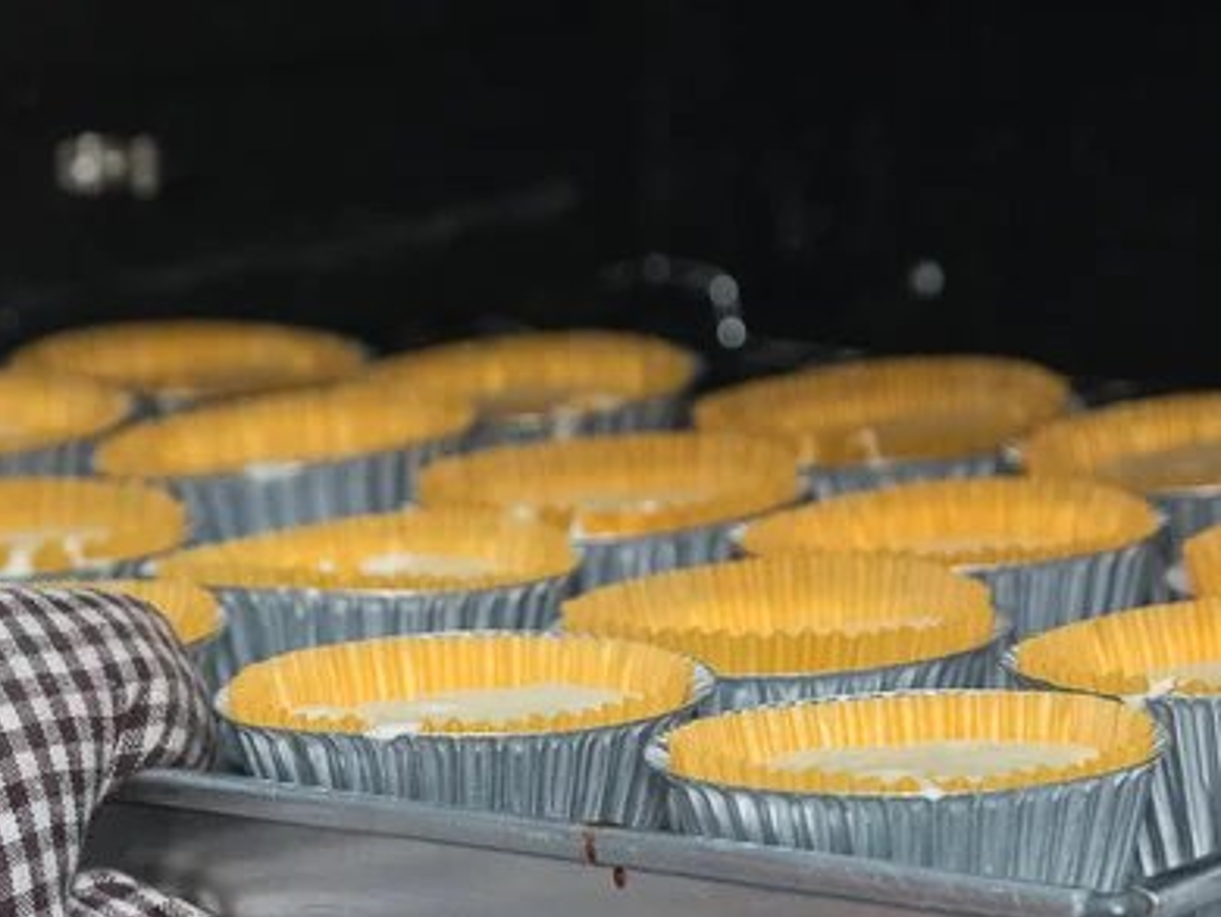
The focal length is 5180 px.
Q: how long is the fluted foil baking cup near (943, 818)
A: ~73 mm
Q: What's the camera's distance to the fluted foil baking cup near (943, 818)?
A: ~756 mm
